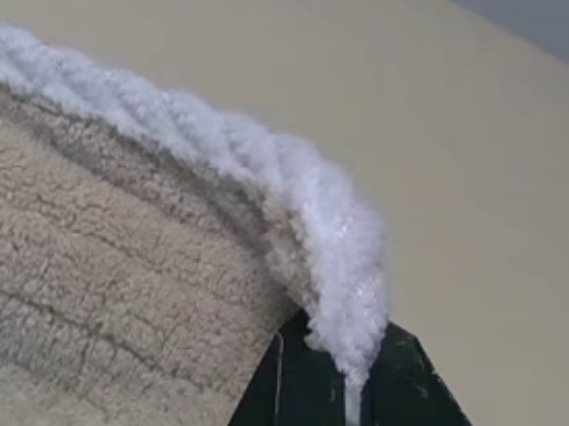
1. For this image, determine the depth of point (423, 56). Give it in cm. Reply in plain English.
Along the camera's viewing axis, point (423, 56) is 73.1 centimetres out.
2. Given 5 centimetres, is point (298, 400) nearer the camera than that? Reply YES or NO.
NO
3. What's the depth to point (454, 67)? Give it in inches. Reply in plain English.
The camera sees point (454, 67) at a depth of 29.3 inches.
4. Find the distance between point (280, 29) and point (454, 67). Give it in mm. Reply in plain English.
Measured in 3D, the distance from point (280, 29) to point (454, 67) is 185 millimetres.
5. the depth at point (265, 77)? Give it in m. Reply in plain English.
From where the picture was taken, point (265, 77) is about 0.568 metres away.
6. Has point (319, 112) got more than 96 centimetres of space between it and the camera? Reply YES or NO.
NO
